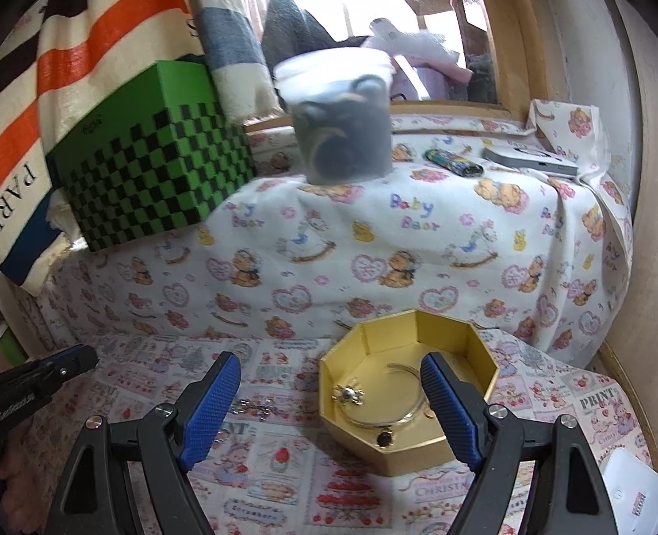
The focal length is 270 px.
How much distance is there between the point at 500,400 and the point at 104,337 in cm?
51.5

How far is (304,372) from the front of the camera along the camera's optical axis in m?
0.230

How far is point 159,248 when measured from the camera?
22.9cm

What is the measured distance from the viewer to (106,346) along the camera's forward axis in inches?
11.40

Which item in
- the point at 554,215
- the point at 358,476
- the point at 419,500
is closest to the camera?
the point at 419,500

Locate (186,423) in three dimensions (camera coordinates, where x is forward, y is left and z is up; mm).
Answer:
(62, 42, -45)

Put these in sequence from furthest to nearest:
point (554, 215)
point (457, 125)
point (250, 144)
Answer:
point (250, 144) > point (457, 125) > point (554, 215)

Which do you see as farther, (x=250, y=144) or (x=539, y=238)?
(x=250, y=144)

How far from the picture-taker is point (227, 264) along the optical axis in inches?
9.07

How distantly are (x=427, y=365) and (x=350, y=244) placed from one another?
0.126 meters

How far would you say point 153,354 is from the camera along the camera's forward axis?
0.867 feet

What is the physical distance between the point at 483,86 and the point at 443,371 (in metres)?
0.398

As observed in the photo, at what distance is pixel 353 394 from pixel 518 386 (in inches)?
5.72

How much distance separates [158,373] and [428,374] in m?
0.278

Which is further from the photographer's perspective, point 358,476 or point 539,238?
point 539,238

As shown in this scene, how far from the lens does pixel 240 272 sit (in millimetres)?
234

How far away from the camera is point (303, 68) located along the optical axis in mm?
153

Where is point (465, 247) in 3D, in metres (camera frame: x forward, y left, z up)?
(0.191, -0.106, 0.016)

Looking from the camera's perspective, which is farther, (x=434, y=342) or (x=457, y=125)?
(x=457, y=125)

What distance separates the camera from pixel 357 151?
19.0 cm

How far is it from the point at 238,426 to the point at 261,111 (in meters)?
0.269

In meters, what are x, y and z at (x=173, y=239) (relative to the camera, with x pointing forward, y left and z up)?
(0.222, 0.145, 0.028)

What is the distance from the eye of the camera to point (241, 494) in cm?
13.1
